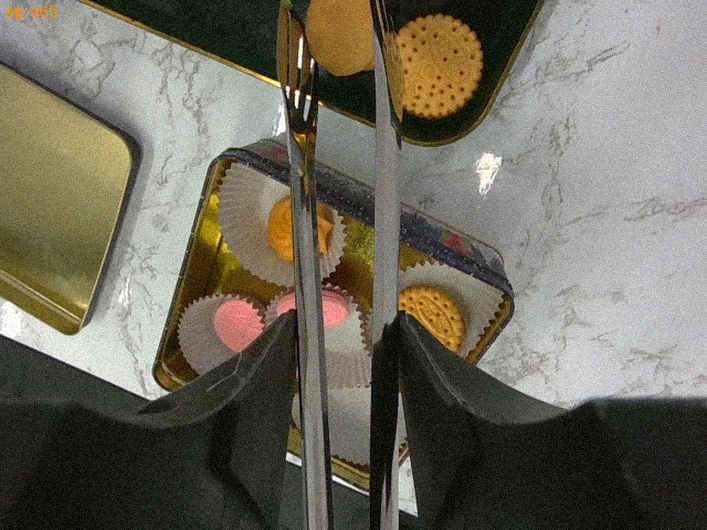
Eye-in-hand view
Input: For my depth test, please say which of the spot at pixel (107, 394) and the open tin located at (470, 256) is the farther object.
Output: the spot at pixel (107, 394)
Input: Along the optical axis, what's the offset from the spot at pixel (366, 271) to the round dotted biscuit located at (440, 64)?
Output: about -5.9 cm
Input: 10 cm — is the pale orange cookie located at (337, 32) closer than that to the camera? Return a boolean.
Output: false
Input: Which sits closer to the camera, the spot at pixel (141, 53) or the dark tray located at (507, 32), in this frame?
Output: the dark tray located at (507, 32)
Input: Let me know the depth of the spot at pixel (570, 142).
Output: about 22.6 cm
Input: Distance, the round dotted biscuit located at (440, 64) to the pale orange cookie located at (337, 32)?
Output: about 5.2 cm
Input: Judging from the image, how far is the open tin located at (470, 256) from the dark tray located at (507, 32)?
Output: about 10.9 cm
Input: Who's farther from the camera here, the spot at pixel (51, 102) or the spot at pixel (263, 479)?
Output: the spot at pixel (51, 102)
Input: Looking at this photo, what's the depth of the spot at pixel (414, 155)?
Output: about 24.5 cm
